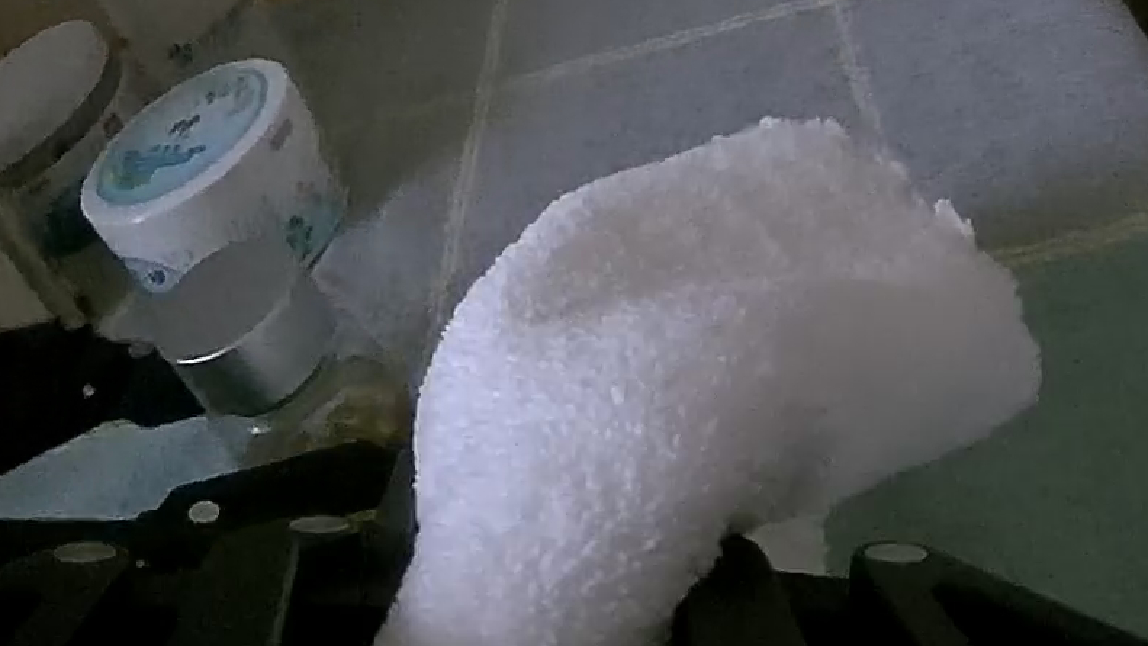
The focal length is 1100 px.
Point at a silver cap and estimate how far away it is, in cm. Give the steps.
Location: (247, 369)
Edges: (182, 378), (309, 277)
Span in the image = √((309 - 182)² + (378 - 277)²) = 162 px
True span ≈ 3.8 cm
Depth = focal length · true span / span in the image = 1100 · 3.8 / 162 = 25.8 cm
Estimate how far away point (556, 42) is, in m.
0.441
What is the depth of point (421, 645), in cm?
8.7
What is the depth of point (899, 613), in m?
0.078
